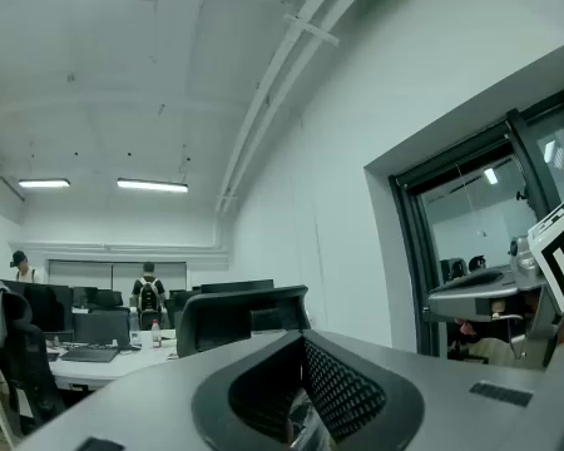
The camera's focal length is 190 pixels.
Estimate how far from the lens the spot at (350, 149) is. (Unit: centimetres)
The camera is 114.7 cm from the spot at (350, 149).
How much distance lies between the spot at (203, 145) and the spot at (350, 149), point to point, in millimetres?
I get 2753 mm.
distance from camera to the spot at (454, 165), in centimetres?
The camera is 76.5 cm from the spot at (454, 165).
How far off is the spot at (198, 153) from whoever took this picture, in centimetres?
The depth is 320.8 cm.
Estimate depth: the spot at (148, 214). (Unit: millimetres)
Close to 3913 mm.
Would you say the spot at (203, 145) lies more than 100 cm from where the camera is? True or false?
true
